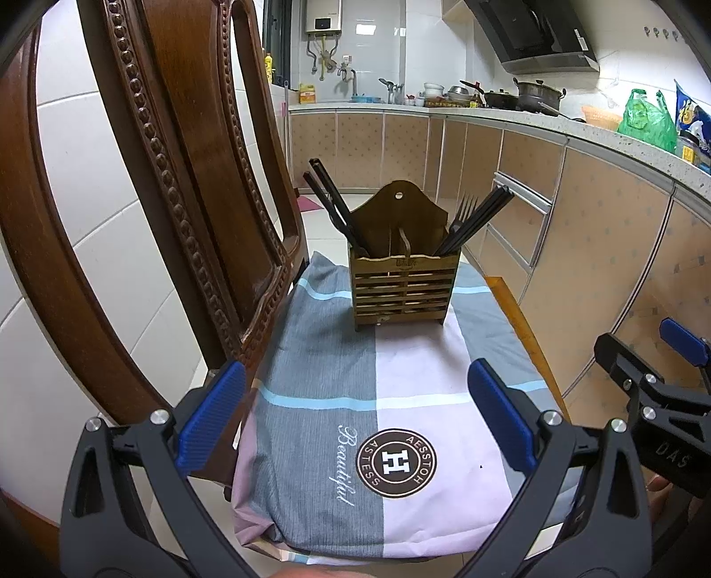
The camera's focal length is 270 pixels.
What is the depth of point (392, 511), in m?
0.191
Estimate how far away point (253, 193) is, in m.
0.305
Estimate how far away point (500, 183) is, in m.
0.977
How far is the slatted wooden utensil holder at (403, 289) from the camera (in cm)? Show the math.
Physical span ~ 20.1 cm
Opposite edges: (399, 180), (408, 321)
Span in pixels = sqrt((408 - 399)**2 + (321 - 180)**2) = 141 px
Depth = focal length * physical span / span in pixels = 270 * 20.1 / 141 = 38.5 cm
